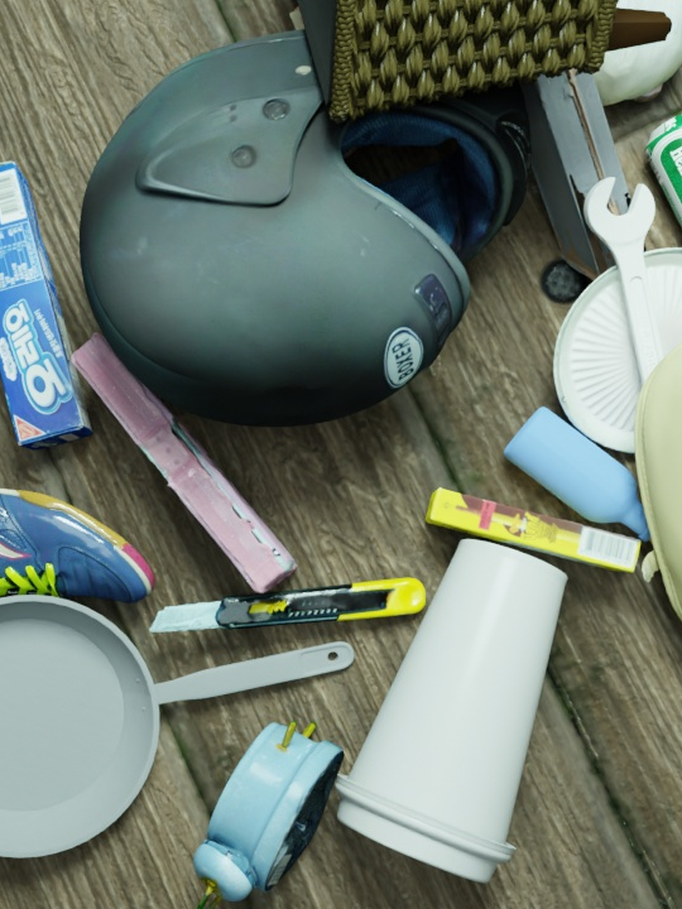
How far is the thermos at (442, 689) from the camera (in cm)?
83.8
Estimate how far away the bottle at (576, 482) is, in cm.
86.8
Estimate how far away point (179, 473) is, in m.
0.873
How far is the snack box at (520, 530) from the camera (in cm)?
86.6
